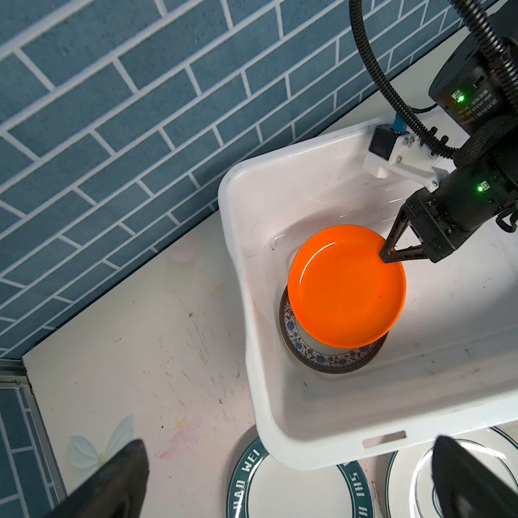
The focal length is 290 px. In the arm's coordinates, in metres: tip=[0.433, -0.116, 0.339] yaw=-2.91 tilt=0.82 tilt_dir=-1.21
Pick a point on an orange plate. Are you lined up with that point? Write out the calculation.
Orange plate: at (346, 290)
Spot straight below the gripper: (317, 409)
Gap right in the image ~ 0.047 m
Gap up in the image ~ 0.137 m
Image right, in the arm's axes = (cos(yaw), sin(yaw)) = (cos(-2.91), sin(-2.91)) = (-0.973, -0.230)
Image up, in the arm's axes = (-sin(yaw), cos(yaw)) = (0.230, -0.973)
Move = gap right * image right + gap up * image up = 0.047 * (-0.973, -0.230) + 0.137 * (0.230, -0.973) = (-0.014, -0.144) m
Goal = tip + move = (0.433, -0.116) + (-0.014, -0.144) = (0.419, -0.260) m
Distance to move = sqrt((-0.014)**2 + (-0.144)**2) = 0.145 m
Lined up (within 0.02 m)? 0.145 >= 0.02, so no
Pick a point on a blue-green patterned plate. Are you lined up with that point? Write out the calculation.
Blue-green patterned plate: at (271, 490)
Spot straight below the gripper: (317, 409)
Gap right in the image ~ -0.062 m
Gap up in the image ~ -0.089 m
Image right, in the arm's axes = (cos(yaw), sin(yaw)) = (cos(-2.91), sin(-2.91)) = (-0.973, -0.230)
Image up, in the arm's axes = (-sin(yaw), cos(yaw)) = (0.230, -0.973)
Move = gap right * image right + gap up * image up = -0.062 * (-0.973, -0.230) + (-0.089) * (0.230, -0.973) = (0.040, 0.101) m
Goal = tip + move = (0.433, -0.116) + (0.040, 0.101) = (0.473, -0.015) m
Distance to move = sqrt(0.040**2 + 0.101**2) = 0.109 m
Lined up (within 0.02 m)? 0.109 >= 0.02, so no
